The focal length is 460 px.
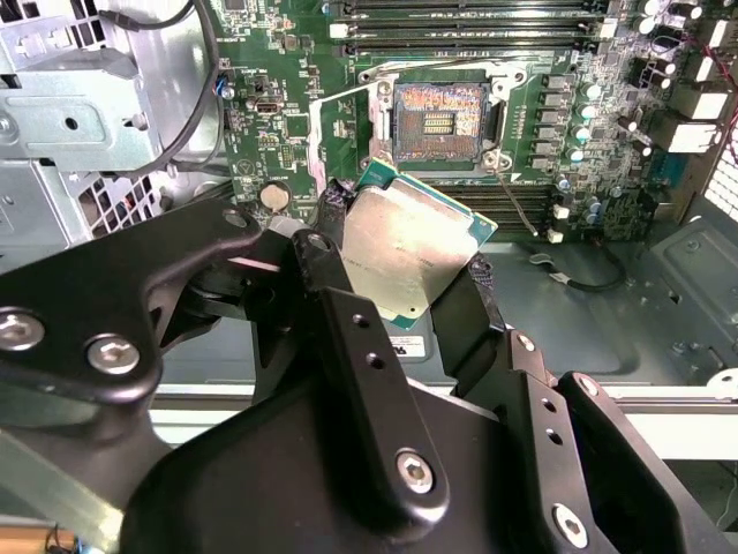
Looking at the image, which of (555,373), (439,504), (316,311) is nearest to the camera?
(439,504)

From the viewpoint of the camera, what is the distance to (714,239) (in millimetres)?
264

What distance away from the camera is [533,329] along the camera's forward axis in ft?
0.914

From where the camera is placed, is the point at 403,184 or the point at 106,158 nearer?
the point at 403,184

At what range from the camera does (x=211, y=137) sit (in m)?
0.319

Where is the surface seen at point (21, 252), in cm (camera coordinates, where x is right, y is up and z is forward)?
(-20.2, 1.3, 26.4)

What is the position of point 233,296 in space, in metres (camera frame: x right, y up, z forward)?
(-0.032, -0.005, 0.107)

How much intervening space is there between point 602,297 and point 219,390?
0.243 meters

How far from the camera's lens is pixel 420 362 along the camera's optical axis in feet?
0.825

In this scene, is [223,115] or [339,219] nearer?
[339,219]

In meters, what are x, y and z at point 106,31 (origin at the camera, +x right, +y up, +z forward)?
(-0.160, 0.149, 0.276)

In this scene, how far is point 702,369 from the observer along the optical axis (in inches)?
9.16

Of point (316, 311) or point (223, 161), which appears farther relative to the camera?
point (223, 161)

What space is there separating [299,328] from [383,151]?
8.96 inches

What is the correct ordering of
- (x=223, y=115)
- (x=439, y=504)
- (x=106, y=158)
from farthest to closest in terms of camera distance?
(x=223, y=115), (x=106, y=158), (x=439, y=504)

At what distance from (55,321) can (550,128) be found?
29.6cm

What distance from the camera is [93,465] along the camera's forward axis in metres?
0.058

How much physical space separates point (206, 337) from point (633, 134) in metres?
0.298

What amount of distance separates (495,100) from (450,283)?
0.182 metres

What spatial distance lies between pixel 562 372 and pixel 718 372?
7.2 cm

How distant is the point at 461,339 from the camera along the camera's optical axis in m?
0.137

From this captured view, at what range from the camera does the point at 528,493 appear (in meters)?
0.072

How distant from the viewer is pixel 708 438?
23.6 cm
